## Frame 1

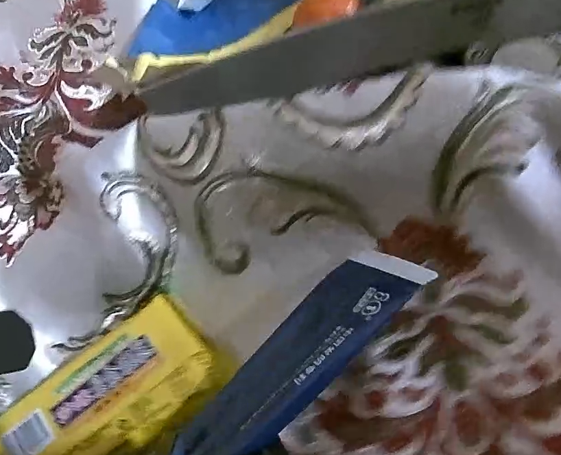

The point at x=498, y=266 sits 174 mm from the camera.
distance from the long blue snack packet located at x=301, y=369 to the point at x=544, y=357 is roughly 93 mm
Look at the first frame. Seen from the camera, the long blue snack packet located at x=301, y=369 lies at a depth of 127 mm.
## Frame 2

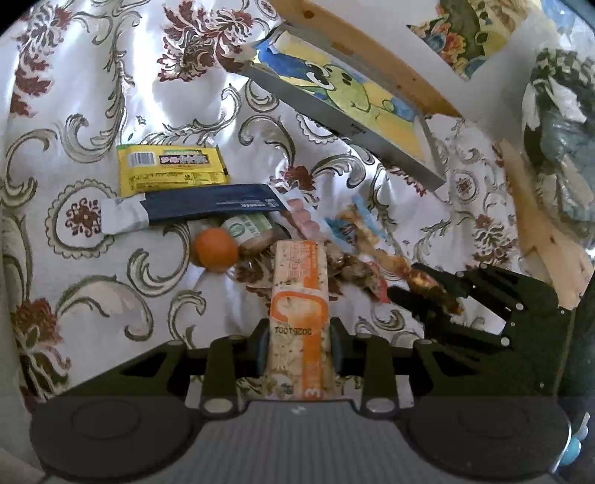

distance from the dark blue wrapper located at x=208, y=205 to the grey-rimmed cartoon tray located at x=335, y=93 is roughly 327 mm
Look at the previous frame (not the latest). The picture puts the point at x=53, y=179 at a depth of 249 mm.
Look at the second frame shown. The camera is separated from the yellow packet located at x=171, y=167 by 220 mm.
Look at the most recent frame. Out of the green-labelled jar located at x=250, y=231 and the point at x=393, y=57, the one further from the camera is the point at x=393, y=57.
